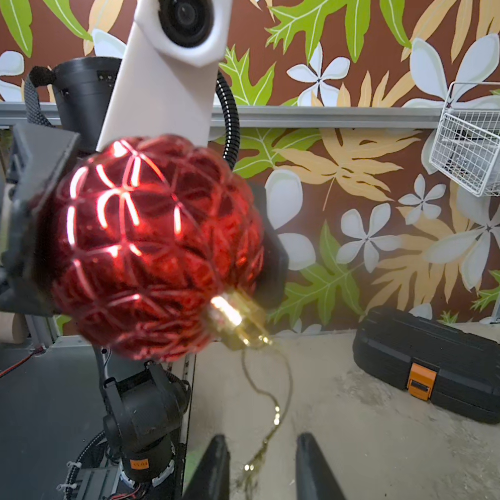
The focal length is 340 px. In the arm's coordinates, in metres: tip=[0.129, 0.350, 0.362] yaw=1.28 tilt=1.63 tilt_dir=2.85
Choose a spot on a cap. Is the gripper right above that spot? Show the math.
Cap: at (239, 319)
Going straight down, the gripper lands at: (262, 453)
Offset right in the image ≈ -0.007 m
Offset up in the image ≈ -0.002 m
Image right, in the arm's axes = (cos(yaw), sin(yaw)) = (cos(1.28), sin(1.28)) = (0.287, 0.958)
Image up, in the arm's axes = (-sin(yaw), cos(yaw)) = (-0.958, 0.287)
Move = offset right · image right + offset up · image up = -0.007 · (0.287, 0.958) + (-0.002) · (-0.958, 0.287) = (0.000, -0.007) m
Target = tip + move = (0.129, 0.350) + (0.000, -0.007) = (0.129, 0.343) m
Distance to move = √(0.000² + (-0.007)²) = 0.007 m
Lined up (within 0.02 m)? 0.007 < 0.02, so yes
